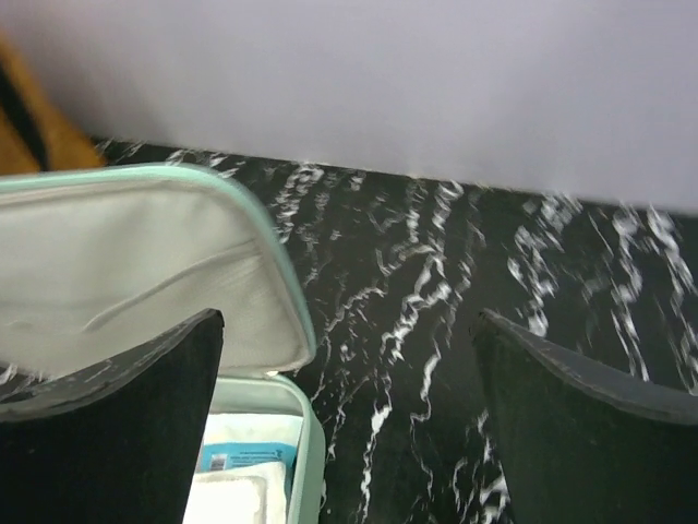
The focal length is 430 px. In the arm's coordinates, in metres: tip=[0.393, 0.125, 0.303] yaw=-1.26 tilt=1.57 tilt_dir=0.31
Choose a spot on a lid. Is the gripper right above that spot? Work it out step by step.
Lid: at (115, 253)
Where the gripper would land: (399, 500)
Error right in the image ≈ -0.135 m
Error up in the image ≈ 0.077 m
Image right, in the arm's axes = (cos(yaw), sin(yaw)) = (cos(-1.26), sin(-1.26)) = (0.306, -0.952)
Image up, in the arm's axes = (-sin(yaw), cos(yaw)) = (0.952, 0.306)
Move = error right × image right + error up × image up = -0.135 × (0.306, -0.952) + 0.077 × (0.952, 0.306) = (0.032, 0.152) m
Target = tip + move = (0.393, 0.125) + (0.032, 0.152) = (0.425, 0.277) m
Distance to move = √(0.032² + 0.152²) = 0.155 m
Lined up (within 0.02 m)? 0.155 ≥ 0.02, so no
